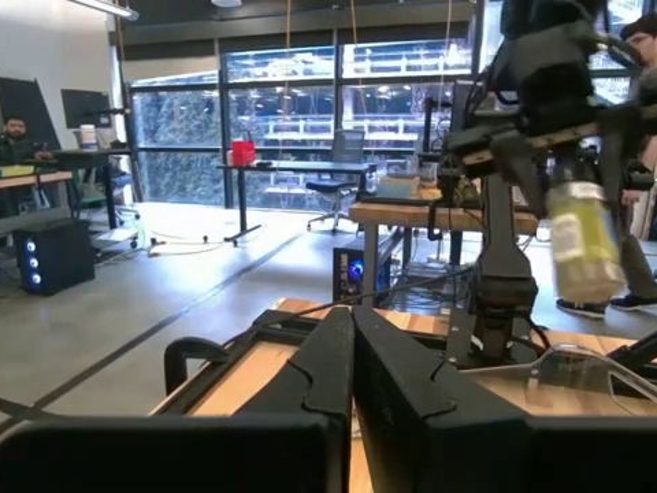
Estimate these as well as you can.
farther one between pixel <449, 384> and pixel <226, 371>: Pixel <226, 371>.
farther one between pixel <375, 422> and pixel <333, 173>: Pixel <333, 173>.
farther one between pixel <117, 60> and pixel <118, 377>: Pixel <117, 60>.
